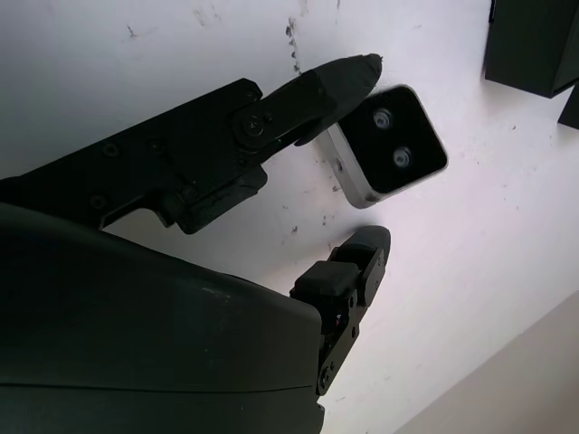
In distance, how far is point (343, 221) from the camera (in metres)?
0.21

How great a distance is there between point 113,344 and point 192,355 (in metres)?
0.01

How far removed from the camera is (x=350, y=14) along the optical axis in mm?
143

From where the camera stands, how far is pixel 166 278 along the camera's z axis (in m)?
0.06

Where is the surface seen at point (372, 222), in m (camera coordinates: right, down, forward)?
(0.048, 0.003, 0.227)

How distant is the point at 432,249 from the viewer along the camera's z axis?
284 millimetres

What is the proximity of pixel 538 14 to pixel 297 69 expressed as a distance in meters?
0.11

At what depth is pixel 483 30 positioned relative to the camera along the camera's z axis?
0.595ft

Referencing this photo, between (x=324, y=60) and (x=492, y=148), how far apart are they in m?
0.16

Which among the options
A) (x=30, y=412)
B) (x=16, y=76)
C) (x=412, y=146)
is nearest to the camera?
(x=30, y=412)

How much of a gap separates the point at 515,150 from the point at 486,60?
9.7 centimetres

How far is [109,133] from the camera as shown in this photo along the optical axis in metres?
0.12

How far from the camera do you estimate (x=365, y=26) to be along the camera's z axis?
14.9 centimetres

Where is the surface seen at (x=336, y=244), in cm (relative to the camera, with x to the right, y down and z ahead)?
(2.5, 1.7, 22.2)

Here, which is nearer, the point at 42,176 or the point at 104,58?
the point at 42,176

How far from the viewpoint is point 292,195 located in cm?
18.3

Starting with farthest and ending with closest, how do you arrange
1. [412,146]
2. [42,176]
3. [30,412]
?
[412,146]
[42,176]
[30,412]

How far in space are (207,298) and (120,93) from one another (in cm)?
9.0

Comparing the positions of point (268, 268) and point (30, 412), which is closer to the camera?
point (30, 412)

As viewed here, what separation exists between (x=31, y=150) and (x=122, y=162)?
2.63 inches

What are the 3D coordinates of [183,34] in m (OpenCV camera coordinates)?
(-0.038, -0.062, 0.119)

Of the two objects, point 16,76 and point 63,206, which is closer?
point 63,206

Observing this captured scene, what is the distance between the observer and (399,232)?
247 millimetres
